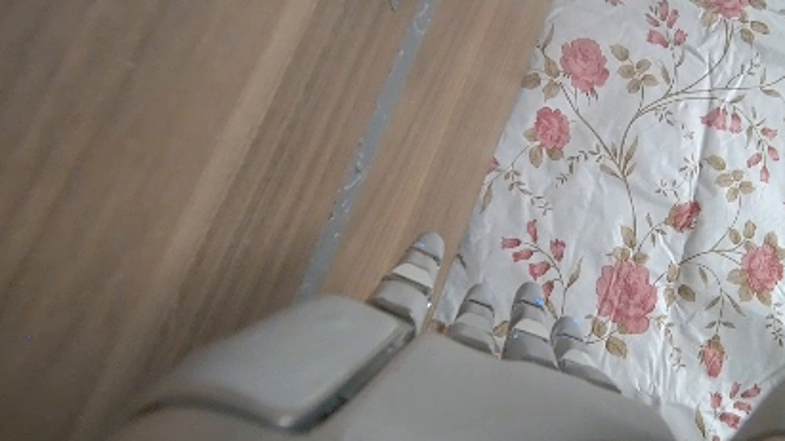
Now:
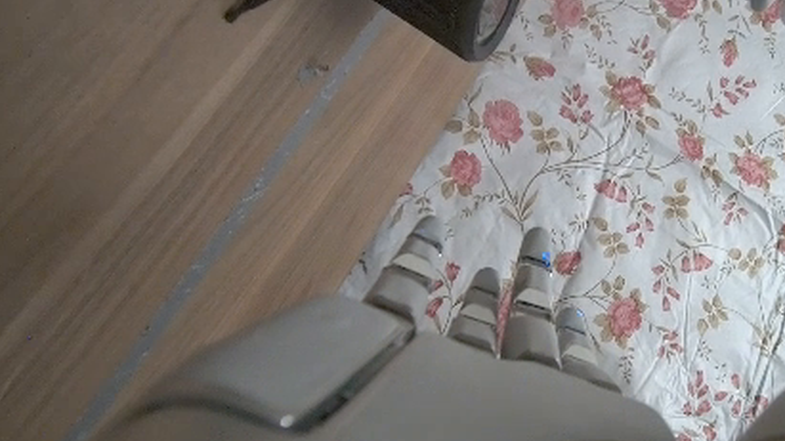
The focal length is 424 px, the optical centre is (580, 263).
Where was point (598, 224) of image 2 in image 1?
[714, 163]
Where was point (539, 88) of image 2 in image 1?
[619, 15]
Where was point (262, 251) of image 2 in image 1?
[371, 255]
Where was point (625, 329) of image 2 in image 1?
[766, 282]
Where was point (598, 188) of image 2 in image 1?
[706, 120]
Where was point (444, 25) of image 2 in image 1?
out of view
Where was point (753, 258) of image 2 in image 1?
out of view
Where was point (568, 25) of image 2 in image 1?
out of view
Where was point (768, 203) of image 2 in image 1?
out of view
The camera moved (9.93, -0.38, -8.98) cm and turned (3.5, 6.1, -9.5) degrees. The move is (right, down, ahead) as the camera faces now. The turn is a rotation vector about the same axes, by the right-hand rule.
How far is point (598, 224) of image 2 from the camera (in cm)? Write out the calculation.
Match in image 1: (714, 163)
Lens distortion: small, but non-square pixels can throw off triangulation
Estimated depth ≈ 66.0 cm
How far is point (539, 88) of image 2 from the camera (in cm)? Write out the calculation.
Match in image 1: (619, 15)
Lens distortion: small, but non-square pixels can throw off triangulation
Estimated depth ≈ 65.4 cm
